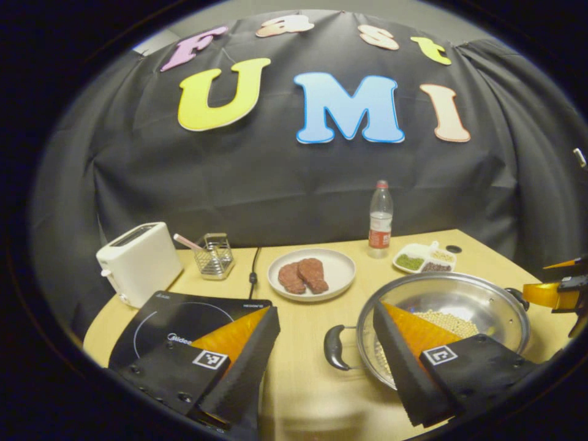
**Question:** Find out if the black induction cooktop @ (173,318) is farther than 50 centimetres from the camera
**Answer:** nope

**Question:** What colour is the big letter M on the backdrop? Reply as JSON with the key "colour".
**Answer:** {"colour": "blue"}

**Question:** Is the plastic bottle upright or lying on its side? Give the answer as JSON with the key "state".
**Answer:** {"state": "upright"}

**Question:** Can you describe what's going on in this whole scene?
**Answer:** A light wooden table is set up with cooking things, including a black cooktop, a white toaster, a wire basket, a plate of what looks like raw meat, a plastic bottle, a small divided dish and a steel pan. Behind it hangs a black cloth with colourful letters spelling "Fast UMI". Two black and orange gripper fingers reach in from the bottom of the view, and part of another similar device shows at the right.

